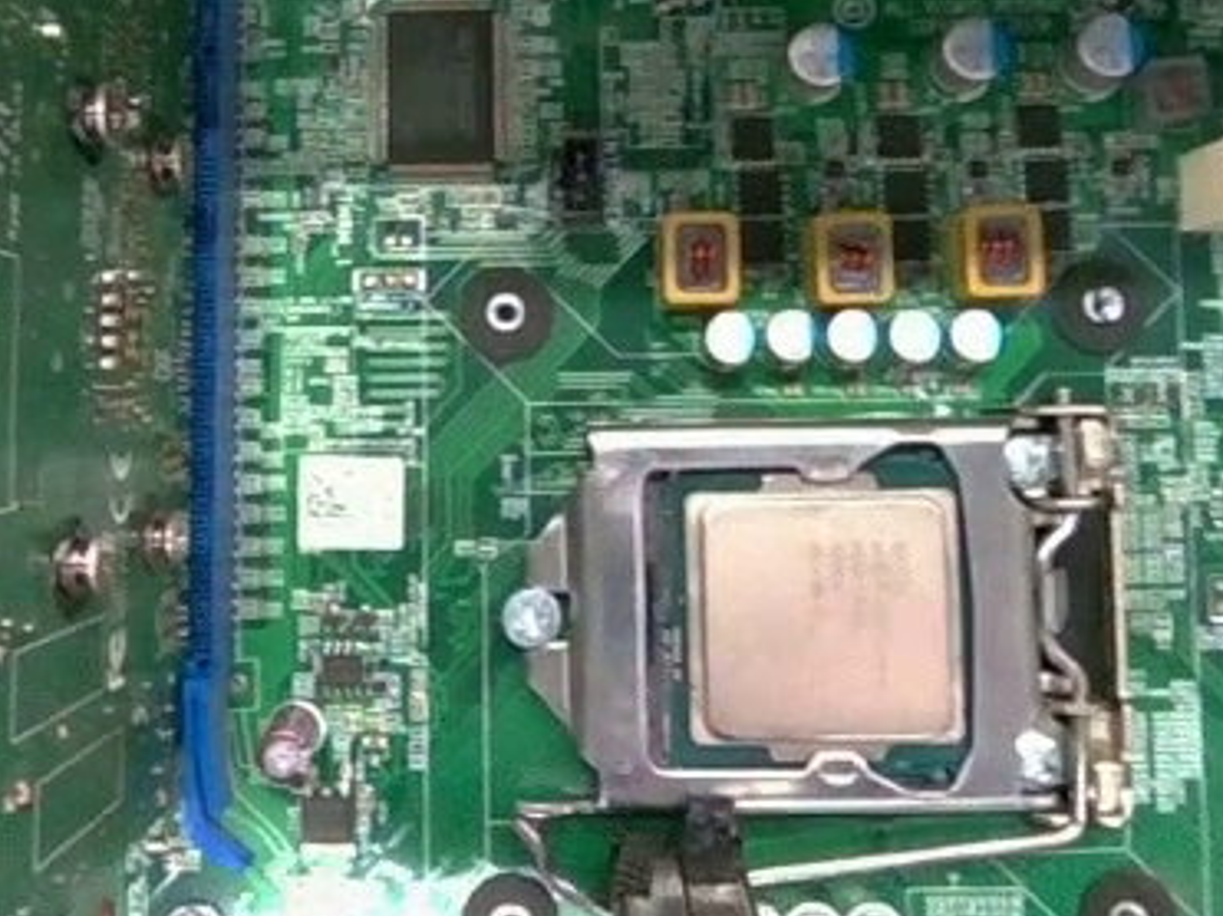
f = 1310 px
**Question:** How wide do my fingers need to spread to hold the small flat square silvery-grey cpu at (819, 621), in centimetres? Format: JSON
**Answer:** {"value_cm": 3.2}

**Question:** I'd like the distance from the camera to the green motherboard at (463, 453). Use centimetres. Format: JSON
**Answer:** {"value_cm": 16.4}

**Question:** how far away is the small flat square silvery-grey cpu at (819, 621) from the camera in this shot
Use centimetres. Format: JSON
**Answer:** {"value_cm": 15.6}

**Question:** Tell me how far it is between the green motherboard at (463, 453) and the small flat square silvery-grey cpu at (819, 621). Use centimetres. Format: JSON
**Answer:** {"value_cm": 4.8}

